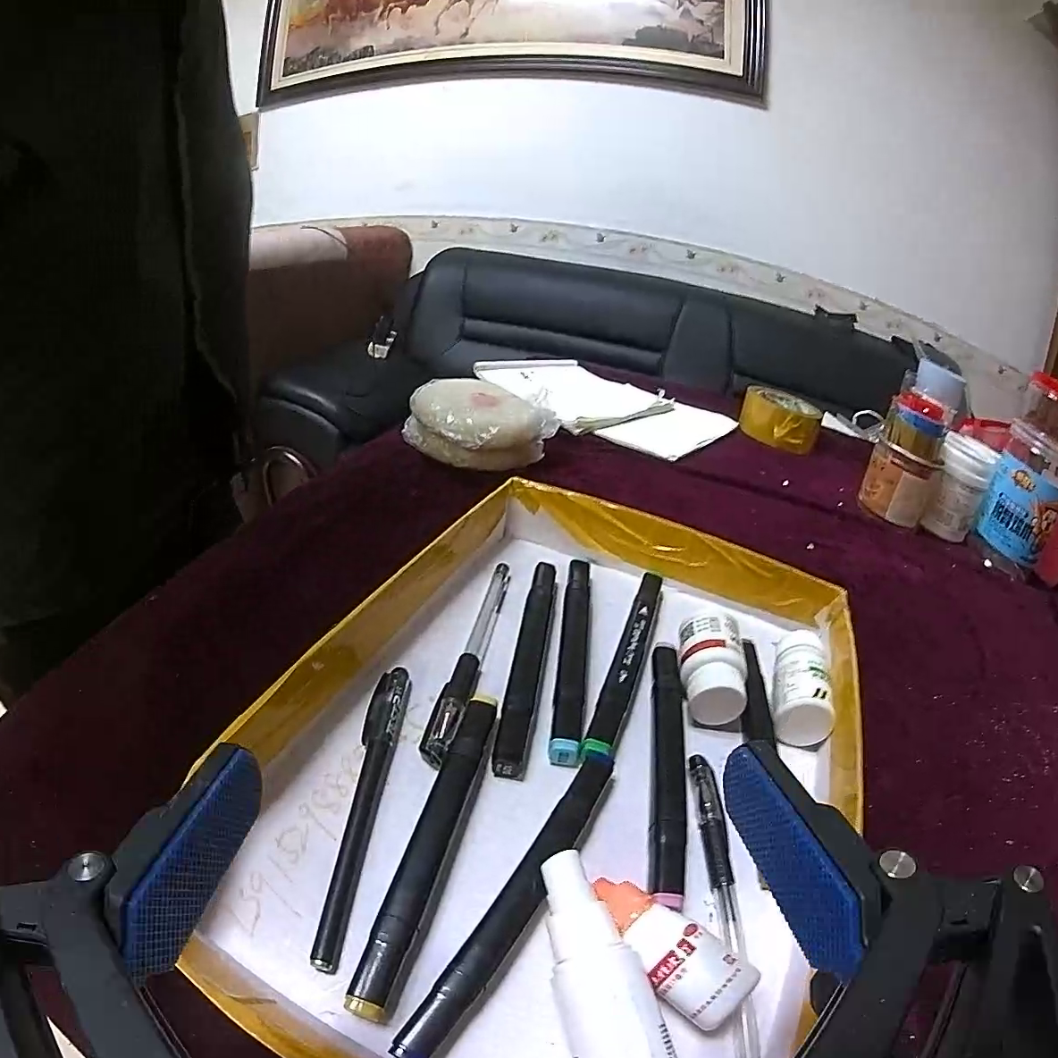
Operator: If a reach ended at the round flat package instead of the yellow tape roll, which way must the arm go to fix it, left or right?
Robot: right
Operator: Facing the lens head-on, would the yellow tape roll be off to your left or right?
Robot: left
